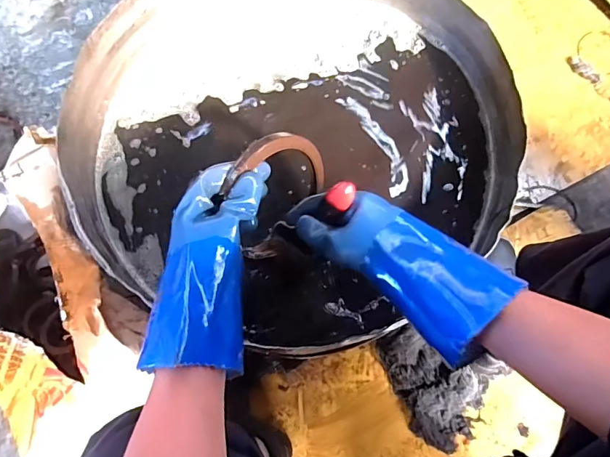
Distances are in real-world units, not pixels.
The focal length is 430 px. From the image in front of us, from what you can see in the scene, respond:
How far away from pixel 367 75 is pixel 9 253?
66.4cm

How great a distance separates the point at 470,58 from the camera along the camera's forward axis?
0.621 m

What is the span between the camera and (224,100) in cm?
60.9

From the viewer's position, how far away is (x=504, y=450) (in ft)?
2.518

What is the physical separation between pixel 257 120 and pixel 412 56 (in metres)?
0.259

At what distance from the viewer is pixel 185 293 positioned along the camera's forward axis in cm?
34.9

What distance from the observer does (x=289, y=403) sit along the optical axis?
2.512 feet

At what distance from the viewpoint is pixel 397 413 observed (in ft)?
2.542

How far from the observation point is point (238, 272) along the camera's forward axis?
390mm

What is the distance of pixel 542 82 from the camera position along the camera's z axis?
0.971 metres

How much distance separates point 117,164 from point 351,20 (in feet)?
1.345

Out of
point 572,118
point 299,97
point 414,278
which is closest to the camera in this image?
point 414,278

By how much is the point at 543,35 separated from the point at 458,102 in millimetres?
559

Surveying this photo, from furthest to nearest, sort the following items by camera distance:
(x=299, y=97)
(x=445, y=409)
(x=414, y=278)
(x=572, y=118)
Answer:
(x=572, y=118), (x=445, y=409), (x=299, y=97), (x=414, y=278)

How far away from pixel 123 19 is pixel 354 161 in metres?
0.354

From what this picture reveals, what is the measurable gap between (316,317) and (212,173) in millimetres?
227

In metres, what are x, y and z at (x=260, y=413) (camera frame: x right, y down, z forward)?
(-0.077, 0.322, 0.751)

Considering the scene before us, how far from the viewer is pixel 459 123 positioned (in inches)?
23.82

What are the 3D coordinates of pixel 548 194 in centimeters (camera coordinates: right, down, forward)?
(50.2, -7.1, 88.6)

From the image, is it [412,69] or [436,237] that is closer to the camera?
[436,237]

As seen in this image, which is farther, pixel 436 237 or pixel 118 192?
pixel 118 192

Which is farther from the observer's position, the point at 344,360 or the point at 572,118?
the point at 572,118

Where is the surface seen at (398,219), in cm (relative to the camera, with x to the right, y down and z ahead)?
(8.5, -0.8, 39.2)
